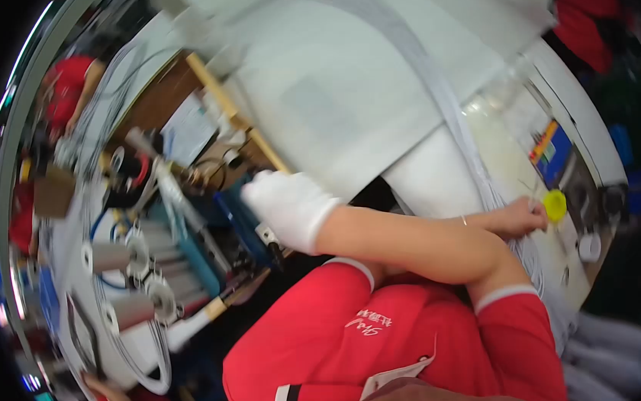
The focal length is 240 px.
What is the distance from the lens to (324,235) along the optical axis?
24.8 centimetres

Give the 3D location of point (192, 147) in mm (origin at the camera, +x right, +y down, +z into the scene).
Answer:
(-257, -106, 413)

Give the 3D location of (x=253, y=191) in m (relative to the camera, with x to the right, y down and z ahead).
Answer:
(-0.079, -0.011, 0.269)

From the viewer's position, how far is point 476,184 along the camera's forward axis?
0.365 meters

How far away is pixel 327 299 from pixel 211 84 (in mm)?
477

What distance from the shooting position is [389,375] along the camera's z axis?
6.18 inches

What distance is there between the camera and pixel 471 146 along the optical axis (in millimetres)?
366

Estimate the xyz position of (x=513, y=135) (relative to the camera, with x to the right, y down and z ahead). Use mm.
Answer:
(417, -148, 369)

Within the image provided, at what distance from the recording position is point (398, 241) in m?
0.242

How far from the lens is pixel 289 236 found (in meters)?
0.254

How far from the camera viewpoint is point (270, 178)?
28.0 centimetres

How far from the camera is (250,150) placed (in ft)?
1.355

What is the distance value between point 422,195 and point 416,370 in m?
0.299

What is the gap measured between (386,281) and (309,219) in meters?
0.184

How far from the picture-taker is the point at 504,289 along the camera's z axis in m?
0.188
